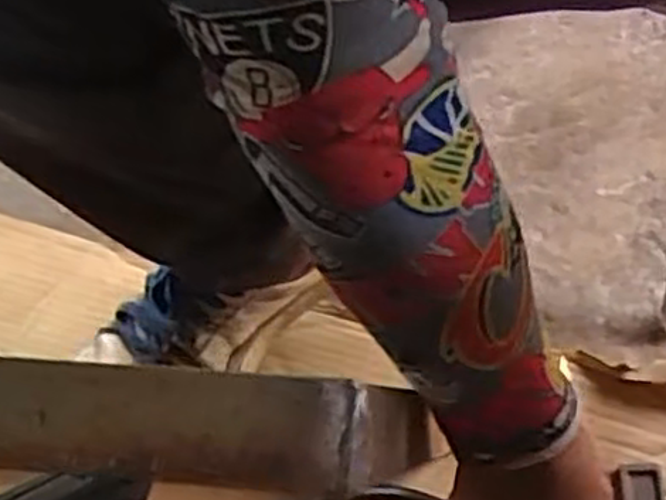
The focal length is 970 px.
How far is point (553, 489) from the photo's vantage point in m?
0.477

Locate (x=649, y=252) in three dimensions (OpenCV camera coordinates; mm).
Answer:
(238, 2, 705)

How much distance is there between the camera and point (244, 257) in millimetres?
548

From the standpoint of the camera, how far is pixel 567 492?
0.480m

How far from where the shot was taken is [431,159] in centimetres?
33.6

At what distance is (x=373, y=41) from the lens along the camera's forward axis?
0.300m

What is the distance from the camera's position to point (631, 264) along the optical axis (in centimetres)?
70.4

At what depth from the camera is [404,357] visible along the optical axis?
1.313 feet

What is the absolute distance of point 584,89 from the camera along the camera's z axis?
0.811m

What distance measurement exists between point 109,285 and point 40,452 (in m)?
0.444

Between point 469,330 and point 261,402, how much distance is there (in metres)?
0.109

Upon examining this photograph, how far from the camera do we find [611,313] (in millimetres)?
690

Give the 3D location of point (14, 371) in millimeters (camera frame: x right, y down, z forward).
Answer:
(-106, 41, 339)

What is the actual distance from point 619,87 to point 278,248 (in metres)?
0.395

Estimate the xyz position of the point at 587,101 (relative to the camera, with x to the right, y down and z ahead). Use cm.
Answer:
(21.7, -12.7, 80.3)

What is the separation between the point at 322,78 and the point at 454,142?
0.068 m

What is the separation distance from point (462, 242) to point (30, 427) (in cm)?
16.2

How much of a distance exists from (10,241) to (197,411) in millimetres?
506
